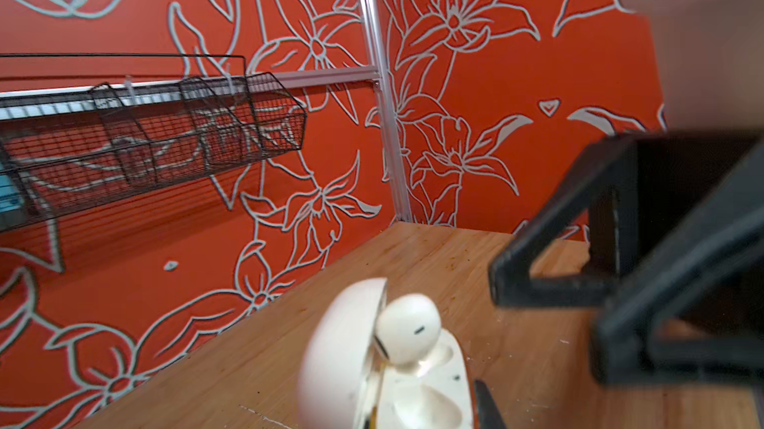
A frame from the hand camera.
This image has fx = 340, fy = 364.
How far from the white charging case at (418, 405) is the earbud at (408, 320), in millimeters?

Somewhere around 19 mm.

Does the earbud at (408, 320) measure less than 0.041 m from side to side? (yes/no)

Yes.

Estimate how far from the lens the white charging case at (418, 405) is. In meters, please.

I'd estimate 0.074 m.

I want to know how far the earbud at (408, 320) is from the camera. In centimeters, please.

Estimated at 8.7 cm.

